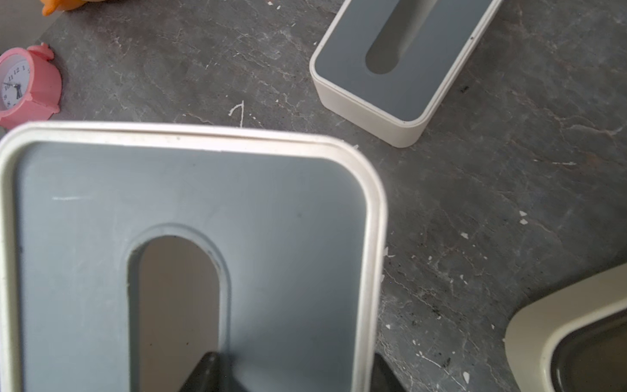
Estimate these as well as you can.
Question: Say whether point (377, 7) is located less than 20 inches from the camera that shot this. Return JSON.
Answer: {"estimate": true}

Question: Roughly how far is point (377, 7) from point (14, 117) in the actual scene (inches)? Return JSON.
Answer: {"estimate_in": 20.7}

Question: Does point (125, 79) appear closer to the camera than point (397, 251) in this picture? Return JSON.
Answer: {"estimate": false}

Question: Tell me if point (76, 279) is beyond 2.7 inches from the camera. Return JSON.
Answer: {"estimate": true}

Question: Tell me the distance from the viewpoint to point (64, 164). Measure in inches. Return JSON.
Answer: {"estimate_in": 3.2}

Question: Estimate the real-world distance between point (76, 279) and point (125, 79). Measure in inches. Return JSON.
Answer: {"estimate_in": 16.5}

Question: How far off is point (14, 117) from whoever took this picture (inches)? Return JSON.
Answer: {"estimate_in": 16.0}

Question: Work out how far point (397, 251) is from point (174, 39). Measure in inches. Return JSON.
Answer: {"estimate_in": 15.5}

